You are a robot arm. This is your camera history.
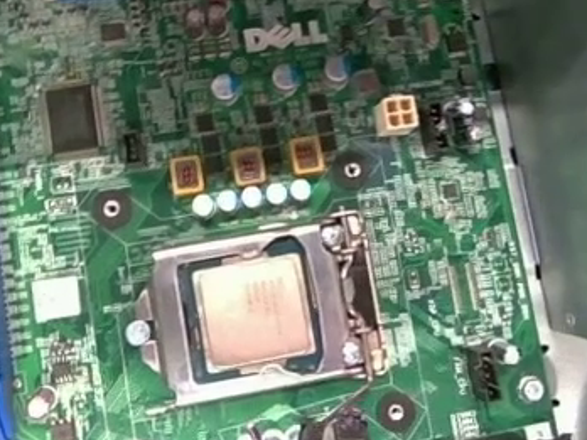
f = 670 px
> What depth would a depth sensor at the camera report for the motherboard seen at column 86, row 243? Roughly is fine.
0.20 metres
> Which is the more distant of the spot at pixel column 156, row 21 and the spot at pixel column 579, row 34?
the spot at pixel column 156, row 21
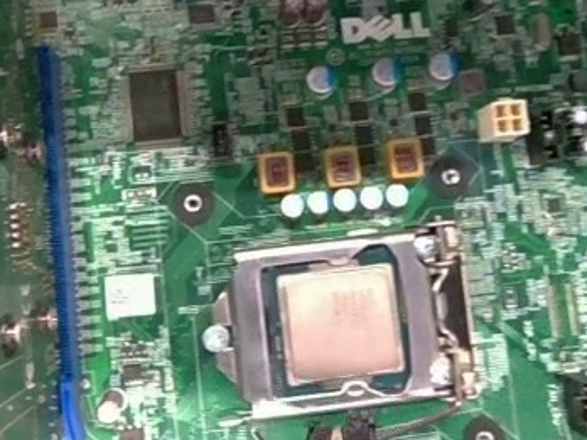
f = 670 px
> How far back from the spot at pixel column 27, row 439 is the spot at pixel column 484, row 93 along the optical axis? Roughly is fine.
0.05 metres
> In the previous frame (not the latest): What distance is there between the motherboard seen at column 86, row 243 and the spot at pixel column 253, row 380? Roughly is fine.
0.06 metres
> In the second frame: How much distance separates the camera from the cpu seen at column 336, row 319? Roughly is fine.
0.19 metres
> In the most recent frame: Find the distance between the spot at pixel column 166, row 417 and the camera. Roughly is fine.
0.19 metres
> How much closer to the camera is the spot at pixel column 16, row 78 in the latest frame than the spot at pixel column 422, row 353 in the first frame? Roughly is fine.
0.06 metres
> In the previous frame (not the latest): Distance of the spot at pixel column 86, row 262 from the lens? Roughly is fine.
0.20 metres
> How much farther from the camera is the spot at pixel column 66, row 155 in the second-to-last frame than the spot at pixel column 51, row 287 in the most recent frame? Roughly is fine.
0.03 metres
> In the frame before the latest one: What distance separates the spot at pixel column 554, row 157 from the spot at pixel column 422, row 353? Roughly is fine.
0.07 metres
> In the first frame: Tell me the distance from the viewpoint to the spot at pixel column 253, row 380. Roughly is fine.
0.20 metres
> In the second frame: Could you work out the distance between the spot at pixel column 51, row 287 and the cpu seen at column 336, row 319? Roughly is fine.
0.08 metres
